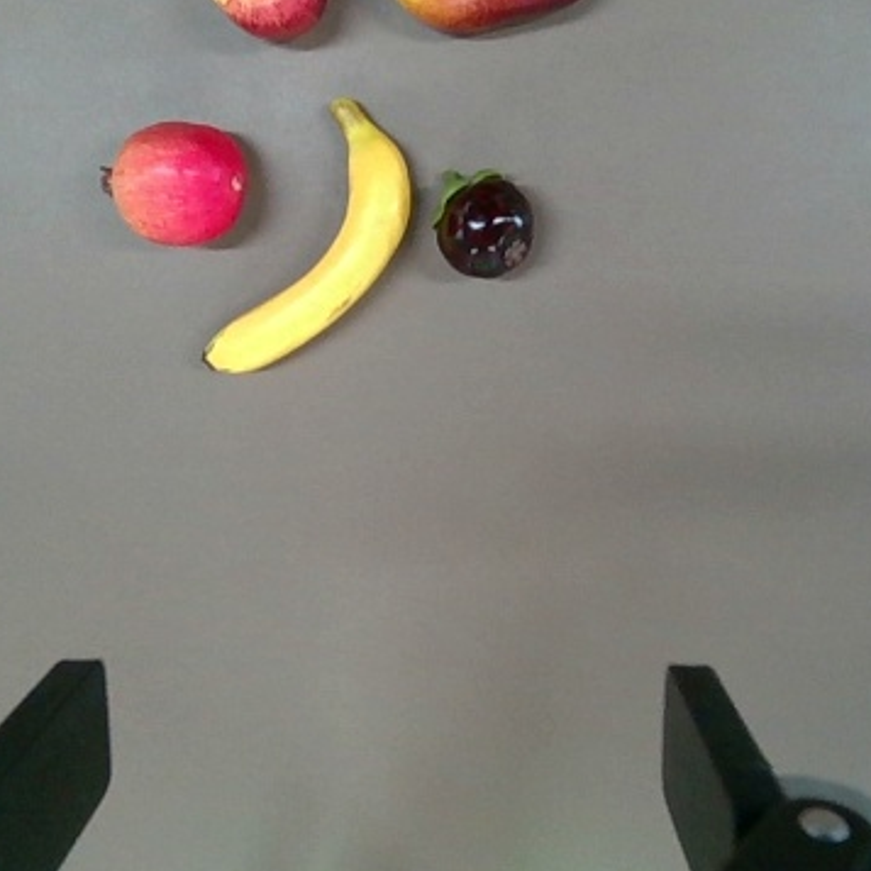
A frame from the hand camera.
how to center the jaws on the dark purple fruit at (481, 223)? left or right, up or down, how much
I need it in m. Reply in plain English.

In the wrist camera view, aligning the jaws with the dark purple fruit at (481, 223) takes a move of 0.032 m to the right and 0.106 m up.

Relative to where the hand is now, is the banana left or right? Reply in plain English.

With respect to the fingers, the banana is located on the left.

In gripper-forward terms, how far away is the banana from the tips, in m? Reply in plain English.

The gripper's remaining advance to be level with the banana is 0.435 m.

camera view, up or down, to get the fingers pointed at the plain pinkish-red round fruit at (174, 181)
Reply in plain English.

In image space, the end effector points at the plain pinkish-red round fruit at (174, 181) after moving up.

